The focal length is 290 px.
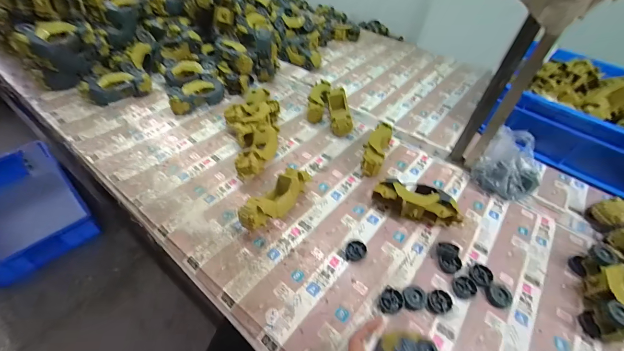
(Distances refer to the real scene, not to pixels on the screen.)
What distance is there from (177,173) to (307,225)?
0.321 meters

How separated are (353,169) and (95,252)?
1.123 m

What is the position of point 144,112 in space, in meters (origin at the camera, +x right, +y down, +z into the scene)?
(-0.458, -0.173, 0.788)

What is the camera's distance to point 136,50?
841 mm

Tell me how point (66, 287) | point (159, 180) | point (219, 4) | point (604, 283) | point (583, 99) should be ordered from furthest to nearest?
point (66, 287), point (219, 4), point (583, 99), point (159, 180), point (604, 283)

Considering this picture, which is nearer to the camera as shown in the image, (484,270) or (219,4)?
(484,270)

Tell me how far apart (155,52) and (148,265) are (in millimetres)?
817

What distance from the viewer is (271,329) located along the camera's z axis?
436mm

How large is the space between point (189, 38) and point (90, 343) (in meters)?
1.106

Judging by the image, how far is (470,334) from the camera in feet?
1.473

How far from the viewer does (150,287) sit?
1132 millimetres

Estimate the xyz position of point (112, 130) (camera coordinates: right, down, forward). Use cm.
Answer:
(-50.3, -11.4, 72.6)

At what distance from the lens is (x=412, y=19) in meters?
2.008

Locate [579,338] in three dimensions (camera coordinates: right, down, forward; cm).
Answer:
(41.7, 25.4, 44.8)

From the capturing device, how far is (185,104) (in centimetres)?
77.8

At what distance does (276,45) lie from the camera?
3.419 feet

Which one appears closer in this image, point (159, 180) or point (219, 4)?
point (159, 180)

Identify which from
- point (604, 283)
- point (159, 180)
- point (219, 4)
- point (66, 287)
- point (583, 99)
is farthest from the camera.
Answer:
point (66, 287)

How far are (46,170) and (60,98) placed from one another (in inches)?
40.96

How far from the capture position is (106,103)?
2.553 ft

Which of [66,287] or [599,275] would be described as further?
[66,287]

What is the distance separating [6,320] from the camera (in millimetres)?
1046

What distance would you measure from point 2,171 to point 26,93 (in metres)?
0.939
